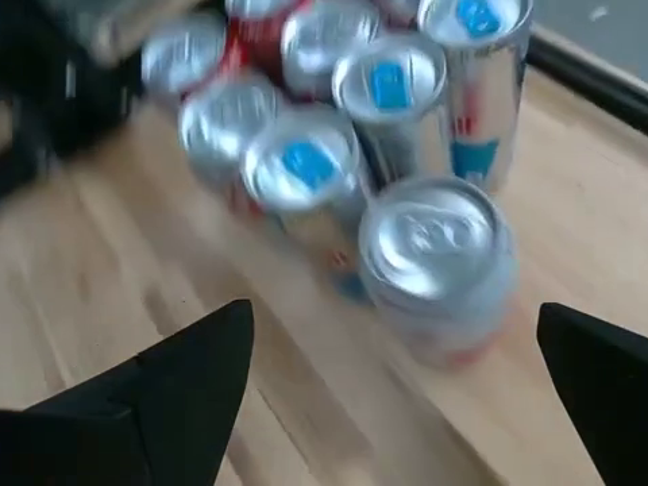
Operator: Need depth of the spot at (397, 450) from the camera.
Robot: Its depth is about 29.0 cm.
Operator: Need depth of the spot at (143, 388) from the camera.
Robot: Its depth is about 6.6 cm.
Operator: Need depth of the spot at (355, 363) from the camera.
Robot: Its depth is about 32.3 cm.
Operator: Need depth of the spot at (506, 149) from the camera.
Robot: Its depth is about 25.8 cm.
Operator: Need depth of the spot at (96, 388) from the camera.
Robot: Its depth is about 6.6 cm.
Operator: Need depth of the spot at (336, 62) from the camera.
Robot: Its depth is about 22.3 cm.
